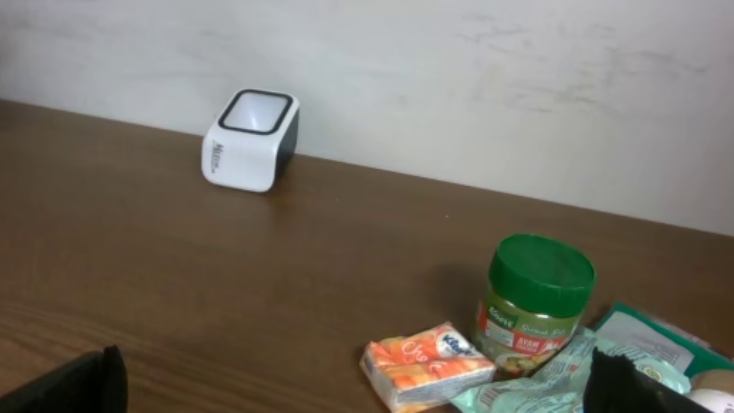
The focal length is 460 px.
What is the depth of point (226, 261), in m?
0.415
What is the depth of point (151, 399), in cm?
28.4
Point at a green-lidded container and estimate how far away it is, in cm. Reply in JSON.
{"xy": [541, 271], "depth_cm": 29.6}
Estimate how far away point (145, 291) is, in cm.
37.1
